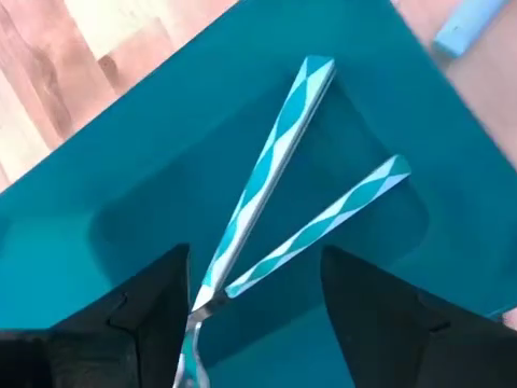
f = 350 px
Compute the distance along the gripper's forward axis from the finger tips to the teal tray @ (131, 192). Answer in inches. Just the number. 3.4
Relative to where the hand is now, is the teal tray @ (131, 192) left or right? left
